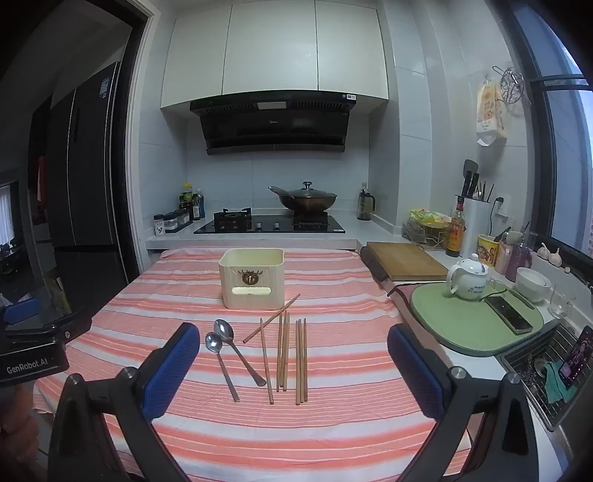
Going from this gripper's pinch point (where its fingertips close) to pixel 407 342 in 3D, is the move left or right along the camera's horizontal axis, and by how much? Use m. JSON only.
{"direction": "right", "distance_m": 0.052}

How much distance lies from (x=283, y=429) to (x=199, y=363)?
0.210 metres

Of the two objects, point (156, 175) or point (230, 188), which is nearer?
point (156, 175)

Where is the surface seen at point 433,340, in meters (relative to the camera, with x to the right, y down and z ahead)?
(0.268, 0.161, 0.354)

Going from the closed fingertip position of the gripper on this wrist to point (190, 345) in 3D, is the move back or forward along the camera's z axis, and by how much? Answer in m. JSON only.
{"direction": "back", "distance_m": 0.031}

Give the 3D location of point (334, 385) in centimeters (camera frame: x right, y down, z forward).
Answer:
(7.2, 22.2, 34.5)

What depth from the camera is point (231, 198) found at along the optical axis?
148.7 centimetres

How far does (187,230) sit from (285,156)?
0.777 meters

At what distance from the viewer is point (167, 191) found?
3.856ft

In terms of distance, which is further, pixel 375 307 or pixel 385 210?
pixel 385 210

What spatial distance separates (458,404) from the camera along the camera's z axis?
0.156ft

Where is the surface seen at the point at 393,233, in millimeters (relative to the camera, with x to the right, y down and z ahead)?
(502, -113, 1059)

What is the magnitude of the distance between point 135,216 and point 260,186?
0.831 m

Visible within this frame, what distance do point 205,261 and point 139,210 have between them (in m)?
0.466

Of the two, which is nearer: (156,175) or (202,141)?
(156,175)

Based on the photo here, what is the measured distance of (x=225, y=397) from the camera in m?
0.313

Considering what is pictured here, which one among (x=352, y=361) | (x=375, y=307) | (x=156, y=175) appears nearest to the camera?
(x=352, y=361)

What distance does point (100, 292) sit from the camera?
1.025m

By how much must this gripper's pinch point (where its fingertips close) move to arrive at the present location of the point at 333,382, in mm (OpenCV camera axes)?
(69, 184, 222)

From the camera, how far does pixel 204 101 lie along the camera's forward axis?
93.4cm

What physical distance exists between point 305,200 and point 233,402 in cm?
95.1

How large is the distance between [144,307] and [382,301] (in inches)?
26.39

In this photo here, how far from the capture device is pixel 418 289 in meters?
0.505

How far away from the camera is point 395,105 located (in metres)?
0.869

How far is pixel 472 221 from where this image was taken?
0.688m

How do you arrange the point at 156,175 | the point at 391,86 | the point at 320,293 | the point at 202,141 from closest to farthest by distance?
the point at 320,293, the point at 391,86, the point at 156,175, the point at 202,141

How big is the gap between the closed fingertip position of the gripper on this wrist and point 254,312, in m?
0.455
